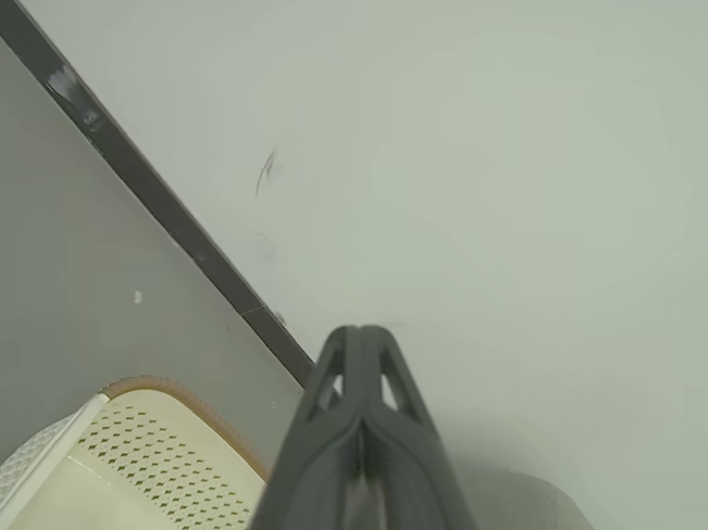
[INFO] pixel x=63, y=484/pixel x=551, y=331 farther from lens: Pixel x=551, y=331
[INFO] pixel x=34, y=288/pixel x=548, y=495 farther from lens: Pixel x=548, y=495
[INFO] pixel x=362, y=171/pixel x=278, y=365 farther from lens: Pixel x=278, y=365
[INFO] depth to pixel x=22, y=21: 573 millimetres
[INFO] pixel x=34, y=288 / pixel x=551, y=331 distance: 583 millimetres
